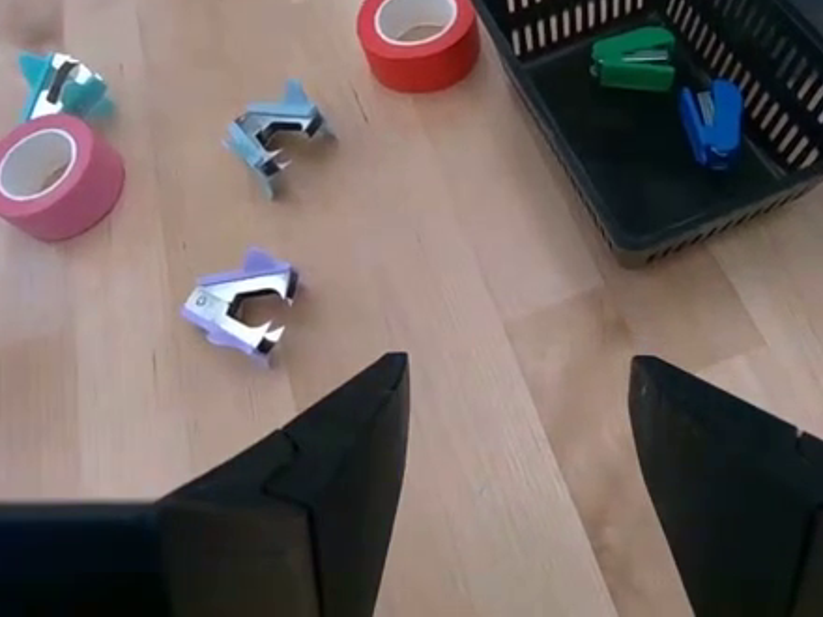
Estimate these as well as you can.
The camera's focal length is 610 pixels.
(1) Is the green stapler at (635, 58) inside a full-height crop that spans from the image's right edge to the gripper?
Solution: Yes
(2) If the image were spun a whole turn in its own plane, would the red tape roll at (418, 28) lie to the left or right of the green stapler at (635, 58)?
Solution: Left
